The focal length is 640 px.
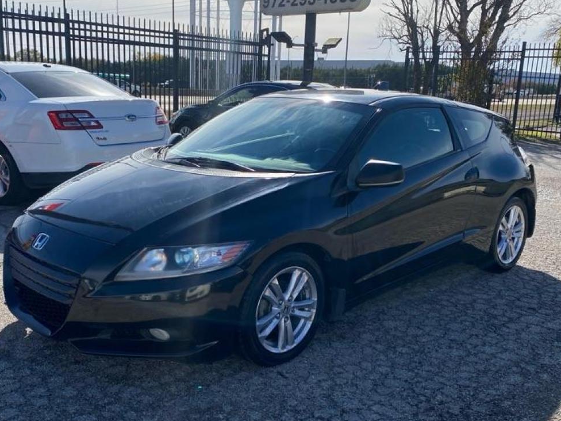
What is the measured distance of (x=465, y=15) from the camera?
22992 millimetres

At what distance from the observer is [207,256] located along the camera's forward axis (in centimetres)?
323

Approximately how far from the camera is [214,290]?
3191 millimetres

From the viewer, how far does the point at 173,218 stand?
3347 millimetres

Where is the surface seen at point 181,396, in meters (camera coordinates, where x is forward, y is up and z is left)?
(3.25, -0.96, 0.51)

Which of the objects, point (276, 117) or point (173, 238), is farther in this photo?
point (276, 117)

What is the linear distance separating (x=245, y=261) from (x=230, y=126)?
1.76 meters

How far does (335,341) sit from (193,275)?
1277mm

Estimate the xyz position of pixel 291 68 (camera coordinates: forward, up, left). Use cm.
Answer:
(5273, 1152, -88)

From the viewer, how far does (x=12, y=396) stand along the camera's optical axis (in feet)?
10.4

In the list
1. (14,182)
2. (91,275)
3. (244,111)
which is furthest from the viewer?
(14,182)

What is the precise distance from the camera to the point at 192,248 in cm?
322

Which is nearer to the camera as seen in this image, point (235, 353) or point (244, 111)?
point (235, 353)

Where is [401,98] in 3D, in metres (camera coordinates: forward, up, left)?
(4.74, 0.82, -0.88)

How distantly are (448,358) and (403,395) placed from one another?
616 millimetres

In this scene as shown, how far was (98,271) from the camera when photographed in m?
3.17

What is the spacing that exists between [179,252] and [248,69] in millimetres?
16580

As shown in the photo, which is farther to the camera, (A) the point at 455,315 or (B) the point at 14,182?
(B) the point at 14,182

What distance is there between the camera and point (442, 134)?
16.3 ft

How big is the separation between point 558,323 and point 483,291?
72cm

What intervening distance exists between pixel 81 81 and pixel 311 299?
16.8 ft

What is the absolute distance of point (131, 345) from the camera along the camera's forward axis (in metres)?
3.18

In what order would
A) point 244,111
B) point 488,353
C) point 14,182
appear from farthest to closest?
point 14,182
point 244,111
point 488,353
